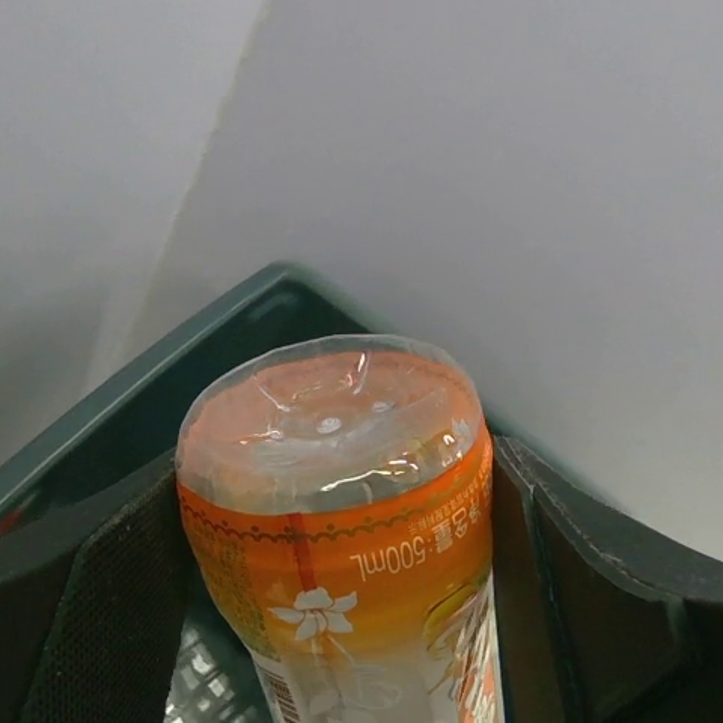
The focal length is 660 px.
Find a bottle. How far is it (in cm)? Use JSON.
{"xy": [333, 445], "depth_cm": 11.2}
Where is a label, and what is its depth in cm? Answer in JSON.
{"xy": [351, 588], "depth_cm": 10.8}
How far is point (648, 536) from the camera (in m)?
0.089
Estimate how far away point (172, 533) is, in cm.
11.8
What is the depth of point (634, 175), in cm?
34.7
